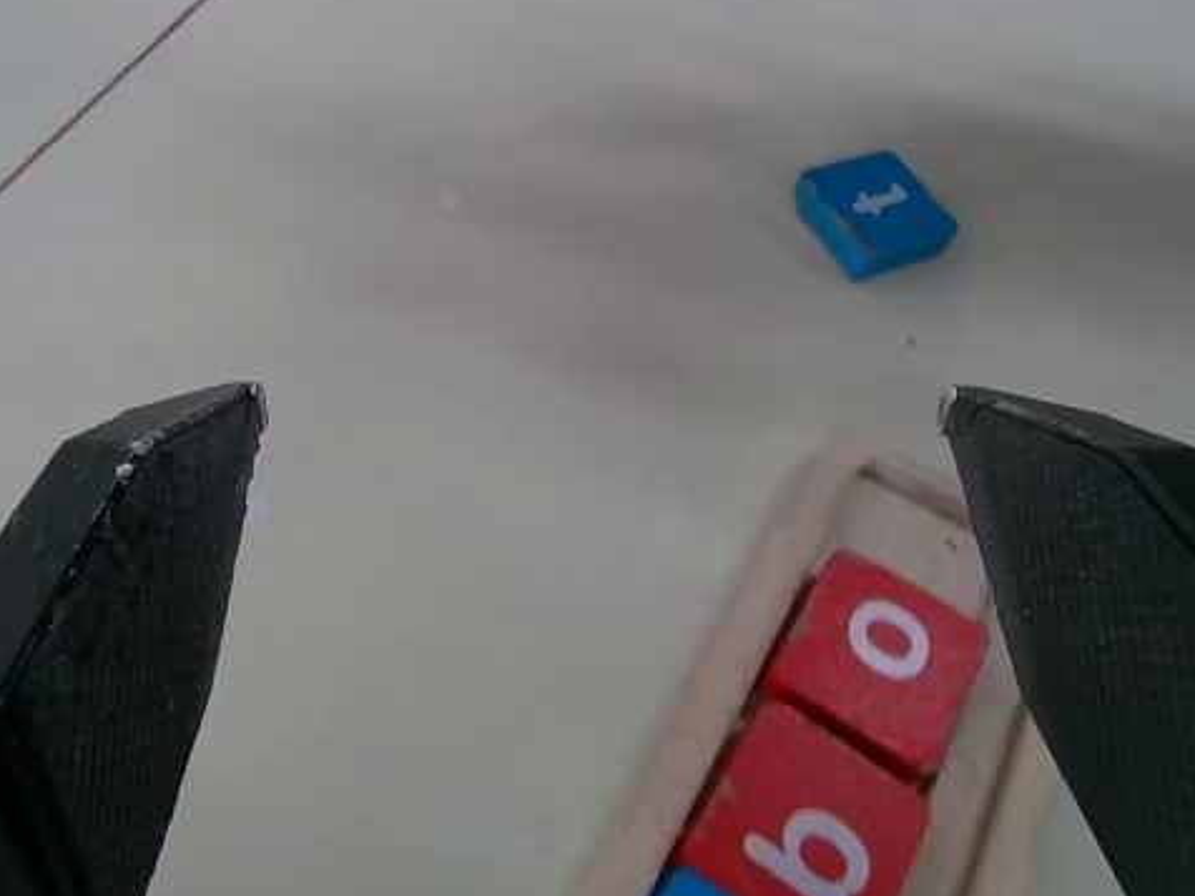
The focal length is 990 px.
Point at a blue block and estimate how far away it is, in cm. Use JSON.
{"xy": [869, 207], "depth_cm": 24.1}
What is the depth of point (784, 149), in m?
0.256
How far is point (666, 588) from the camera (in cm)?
18.6
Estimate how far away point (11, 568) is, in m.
0.064
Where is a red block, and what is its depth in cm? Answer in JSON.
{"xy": [807, 832], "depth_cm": 15.5}
